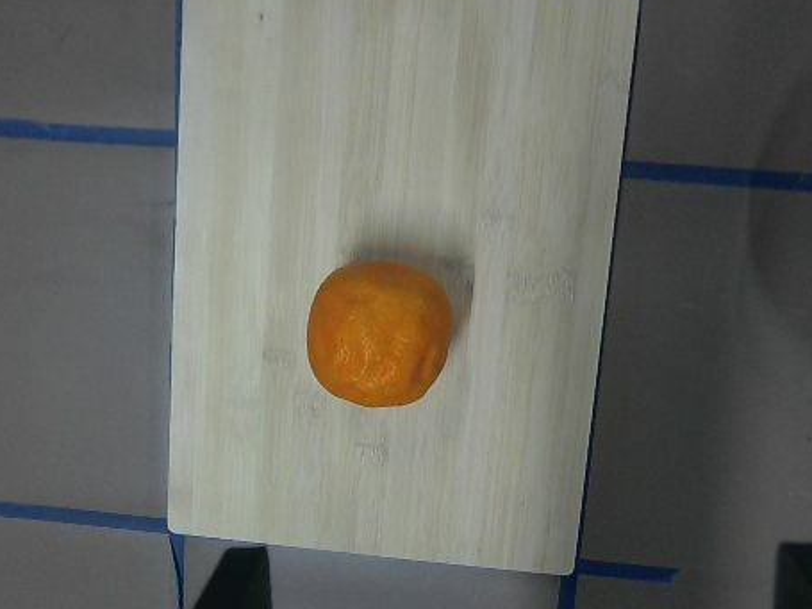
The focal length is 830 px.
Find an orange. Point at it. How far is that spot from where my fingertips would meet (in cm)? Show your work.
Where the fingertips would meet: pixel (514, 565), depth: about 16.0 cm
Orange: pixel (381, 320), depth: about 37.4 cm
Ahead = object depth - fingertip depth = 37.4 - 16.0 = 21.4 cm
Right of the fingertips: about -4.5 cm
Down from the fingertips: about -3.3 cm
Distance = sqrt(ahead^2 + right^2 + down^2) = sqrt(21.4^2 + (-4.5)^2 + (-3.3)^2) = 22.1 cm
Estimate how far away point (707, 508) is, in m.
0.458
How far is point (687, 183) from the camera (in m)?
0.422
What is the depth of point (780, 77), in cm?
40.9
